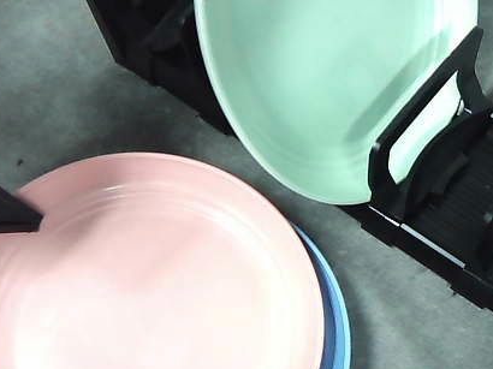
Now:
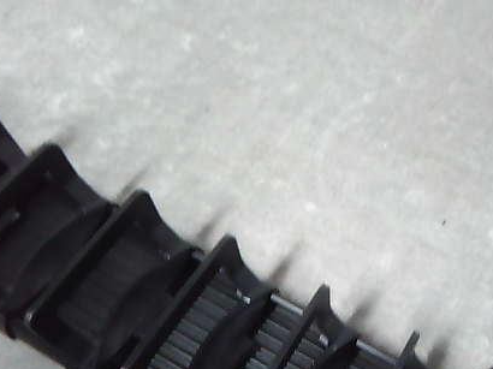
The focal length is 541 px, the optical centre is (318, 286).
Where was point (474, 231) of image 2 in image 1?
out of view
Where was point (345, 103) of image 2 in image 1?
out of view
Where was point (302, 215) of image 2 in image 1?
out of view
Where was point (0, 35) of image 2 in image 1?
out of view
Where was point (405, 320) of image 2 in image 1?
out of view
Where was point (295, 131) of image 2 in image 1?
out of view
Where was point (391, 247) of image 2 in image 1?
out of view
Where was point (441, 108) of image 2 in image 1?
out of view
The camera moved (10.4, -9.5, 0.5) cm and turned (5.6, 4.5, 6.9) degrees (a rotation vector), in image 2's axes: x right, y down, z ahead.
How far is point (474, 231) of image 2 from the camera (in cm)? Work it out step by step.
In image 1: out of view, so can't triangulate
Estimated depth ≈ 41.3 cm
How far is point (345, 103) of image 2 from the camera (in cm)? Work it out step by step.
In image 1: out of view, so can't triangulate
Estimated depth ≈ 46.8 cm
